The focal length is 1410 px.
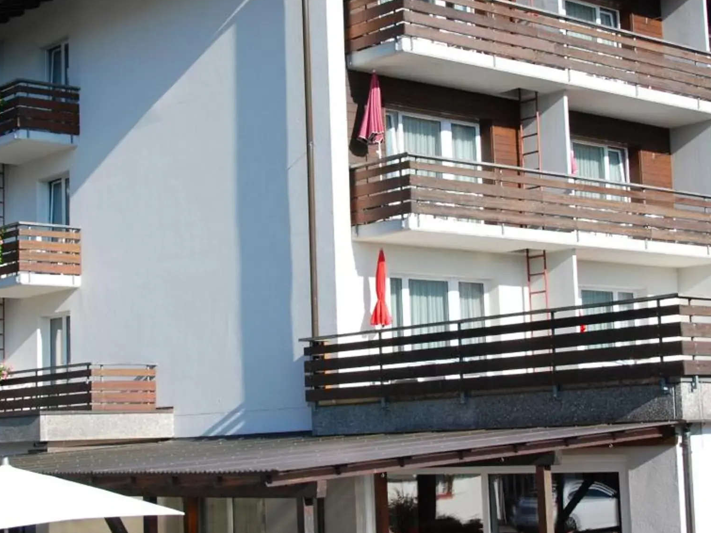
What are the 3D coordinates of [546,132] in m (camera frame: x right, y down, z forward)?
(3.54, -2.48, 26.03)

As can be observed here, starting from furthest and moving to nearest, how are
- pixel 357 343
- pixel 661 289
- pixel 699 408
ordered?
pixel 661 289 → pixel 357 343 → pixel 699 408

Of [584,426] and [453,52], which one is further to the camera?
[453,52]

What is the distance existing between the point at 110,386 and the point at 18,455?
218 cm

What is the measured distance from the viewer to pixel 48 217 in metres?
31.5

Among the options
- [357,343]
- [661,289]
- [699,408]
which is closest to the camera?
[699,408]

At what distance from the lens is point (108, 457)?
2317 cm

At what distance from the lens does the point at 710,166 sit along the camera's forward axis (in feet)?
94.5

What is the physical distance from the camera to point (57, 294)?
101 ft

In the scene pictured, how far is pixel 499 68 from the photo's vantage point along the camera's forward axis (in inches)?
962

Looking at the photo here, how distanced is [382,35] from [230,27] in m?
3.81

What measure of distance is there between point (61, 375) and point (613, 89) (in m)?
11.9

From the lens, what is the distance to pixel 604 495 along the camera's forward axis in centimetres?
2075

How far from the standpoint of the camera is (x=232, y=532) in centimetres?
2540

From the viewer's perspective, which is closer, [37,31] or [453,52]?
[453,52]

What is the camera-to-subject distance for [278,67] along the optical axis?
24.7 meters

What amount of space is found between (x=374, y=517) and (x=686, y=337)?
5749 mm

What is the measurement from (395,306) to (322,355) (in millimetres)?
1851

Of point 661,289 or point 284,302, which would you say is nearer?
point 284,302

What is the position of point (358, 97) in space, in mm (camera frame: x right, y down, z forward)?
(57, -2907, 24185)

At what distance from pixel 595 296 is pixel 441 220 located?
5678mm

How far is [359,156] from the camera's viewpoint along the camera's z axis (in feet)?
78.5

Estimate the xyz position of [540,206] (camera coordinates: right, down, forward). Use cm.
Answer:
(324, -104, 2465)
